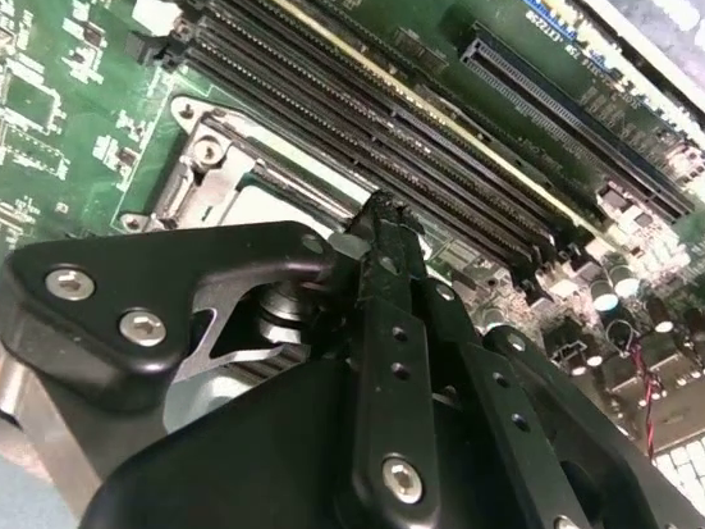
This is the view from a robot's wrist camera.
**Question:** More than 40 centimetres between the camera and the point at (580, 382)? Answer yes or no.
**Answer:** No

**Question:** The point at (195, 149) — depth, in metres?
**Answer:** 0.162 metres

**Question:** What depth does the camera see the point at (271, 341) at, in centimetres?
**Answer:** 10.8 centimetres

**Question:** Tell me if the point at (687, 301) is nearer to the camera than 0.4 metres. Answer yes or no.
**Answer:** Yes

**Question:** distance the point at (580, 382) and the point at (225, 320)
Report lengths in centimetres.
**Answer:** 17.5 centimetres

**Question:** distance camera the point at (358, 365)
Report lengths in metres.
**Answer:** 0.081 metres

